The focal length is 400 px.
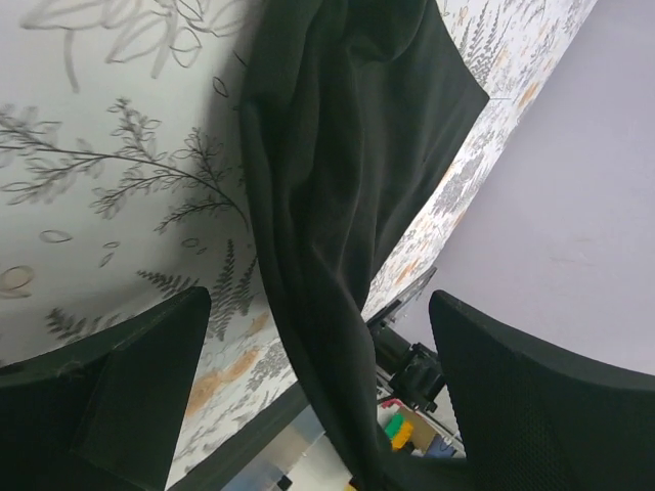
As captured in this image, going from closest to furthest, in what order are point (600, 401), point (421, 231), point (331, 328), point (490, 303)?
1. point (600, 401)
2. point (331, 328)
3. point (421, 231)
4. point (490, 303)

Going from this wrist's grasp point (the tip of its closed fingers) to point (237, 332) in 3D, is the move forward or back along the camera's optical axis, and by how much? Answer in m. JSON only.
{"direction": "forward", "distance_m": 0.086}

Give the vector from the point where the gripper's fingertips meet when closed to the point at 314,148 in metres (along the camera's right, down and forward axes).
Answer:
(0.000, -0.057, 0.006)

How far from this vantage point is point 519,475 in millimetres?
81

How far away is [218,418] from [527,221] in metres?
0.661

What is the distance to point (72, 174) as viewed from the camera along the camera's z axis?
0.099 meters

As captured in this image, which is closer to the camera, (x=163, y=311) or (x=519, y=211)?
(x=163, y=311)

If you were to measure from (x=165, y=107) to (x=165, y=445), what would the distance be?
0.306ft

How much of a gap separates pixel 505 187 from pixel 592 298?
9.91 inches

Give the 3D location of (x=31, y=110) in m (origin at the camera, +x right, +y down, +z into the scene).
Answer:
(-0.061, -0.029, 0.084)

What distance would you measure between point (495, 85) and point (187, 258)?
0.358m

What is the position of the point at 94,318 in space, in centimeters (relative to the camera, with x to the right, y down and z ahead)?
(-7.5, 2.3, 13.4)

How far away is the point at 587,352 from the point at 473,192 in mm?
378

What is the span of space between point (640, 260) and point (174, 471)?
75.8cm

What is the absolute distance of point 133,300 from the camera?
14.4cm

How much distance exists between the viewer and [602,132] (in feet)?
2.112

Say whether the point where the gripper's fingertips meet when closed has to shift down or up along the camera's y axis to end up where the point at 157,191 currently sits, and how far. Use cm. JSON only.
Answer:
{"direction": "up", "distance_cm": 3.6}

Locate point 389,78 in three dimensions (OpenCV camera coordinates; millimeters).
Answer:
(34, -82, 193)

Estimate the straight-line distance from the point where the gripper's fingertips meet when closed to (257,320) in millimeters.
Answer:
108

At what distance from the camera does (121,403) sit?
0.282 feet

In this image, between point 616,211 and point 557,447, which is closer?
point 557,447

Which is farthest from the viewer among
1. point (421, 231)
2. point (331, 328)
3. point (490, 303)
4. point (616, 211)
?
point (490, 303)

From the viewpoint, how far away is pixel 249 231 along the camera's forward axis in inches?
7.14

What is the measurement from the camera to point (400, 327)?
3.121 ft

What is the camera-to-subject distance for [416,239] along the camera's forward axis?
1.690 ft

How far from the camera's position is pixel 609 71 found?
0.619m

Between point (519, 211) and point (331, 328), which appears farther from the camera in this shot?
point (519, 211)
